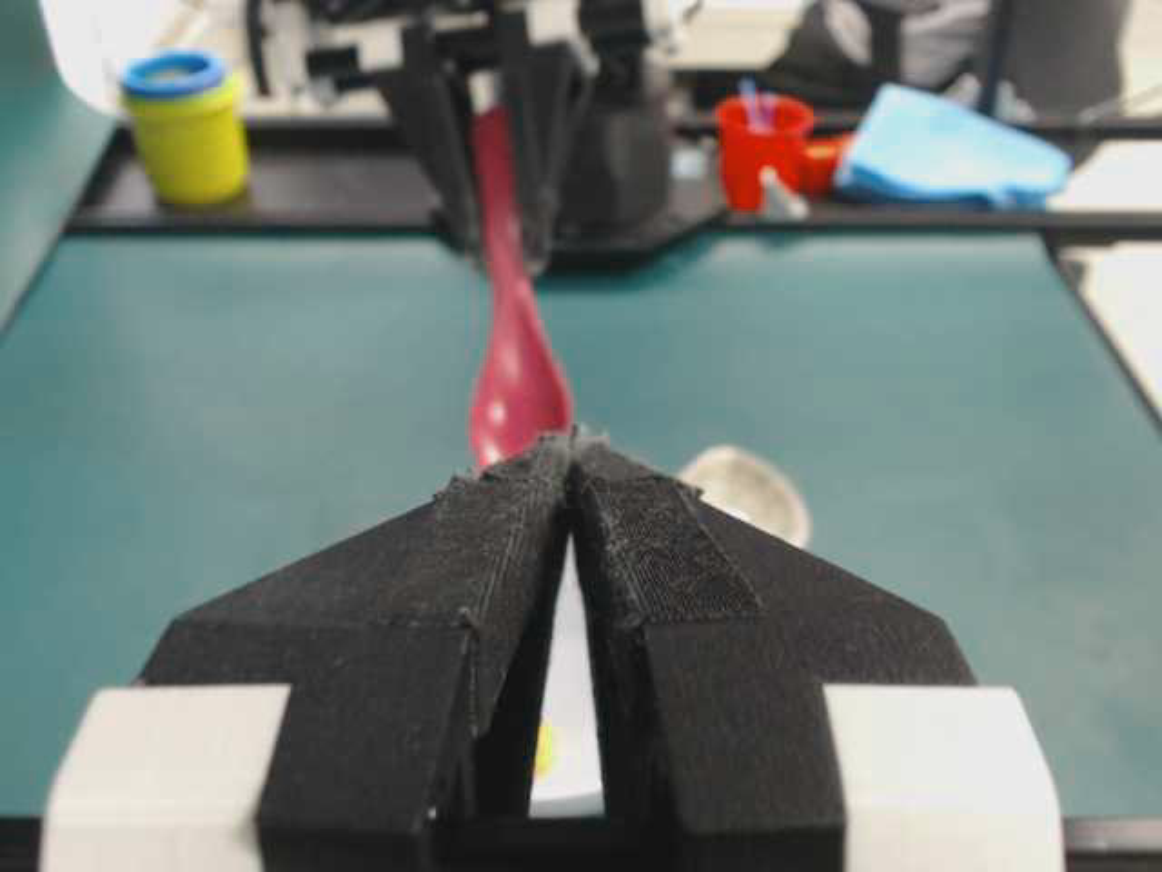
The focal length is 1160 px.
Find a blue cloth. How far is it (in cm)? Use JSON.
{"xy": [945, 153], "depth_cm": 85.8}
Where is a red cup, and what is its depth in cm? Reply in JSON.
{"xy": [761, 148], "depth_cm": 80.6}
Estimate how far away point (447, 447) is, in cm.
58.8
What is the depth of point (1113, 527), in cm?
54.4
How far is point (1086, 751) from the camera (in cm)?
44.3
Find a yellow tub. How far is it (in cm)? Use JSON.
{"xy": [187, 124], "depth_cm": 77.8}
